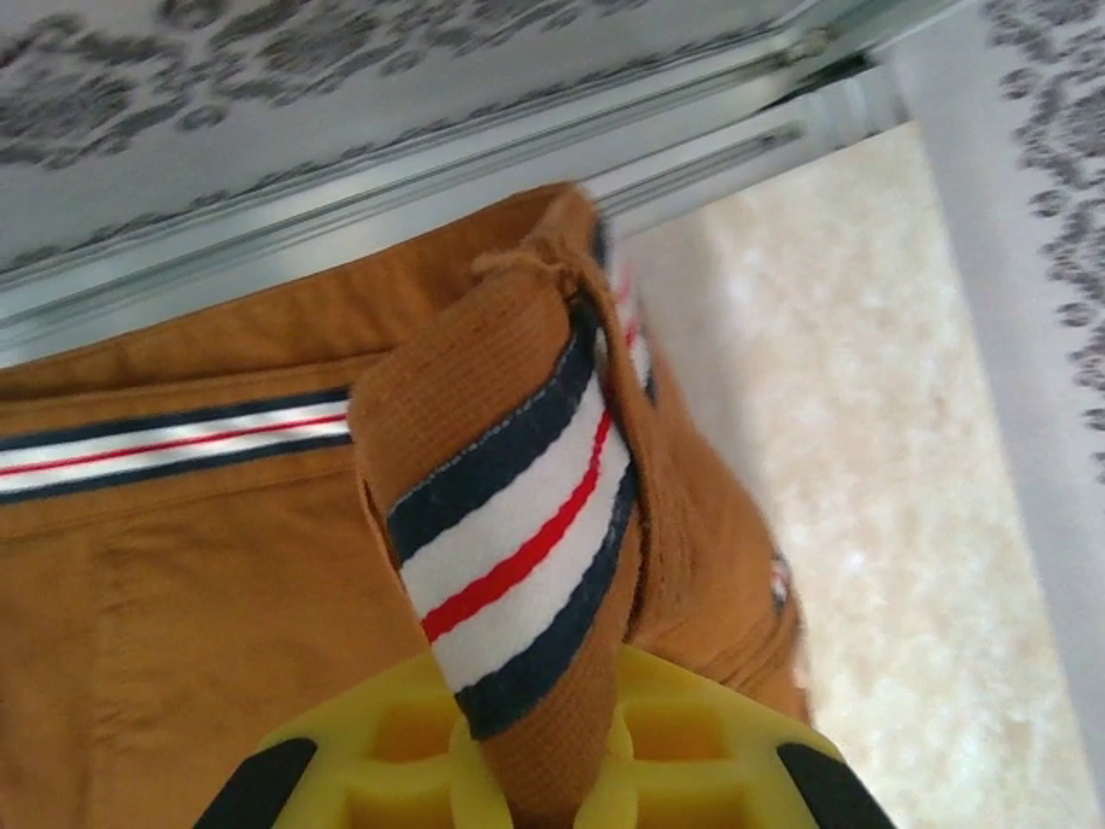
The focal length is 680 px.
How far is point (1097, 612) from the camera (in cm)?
40.1
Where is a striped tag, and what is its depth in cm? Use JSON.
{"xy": [97, 456], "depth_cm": 20.2}
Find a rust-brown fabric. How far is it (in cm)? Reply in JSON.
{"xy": [182, 612], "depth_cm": 21.5}
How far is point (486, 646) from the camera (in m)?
0.06
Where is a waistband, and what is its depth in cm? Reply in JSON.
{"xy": [239, 380], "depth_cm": 21.7}
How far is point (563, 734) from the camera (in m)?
0.06
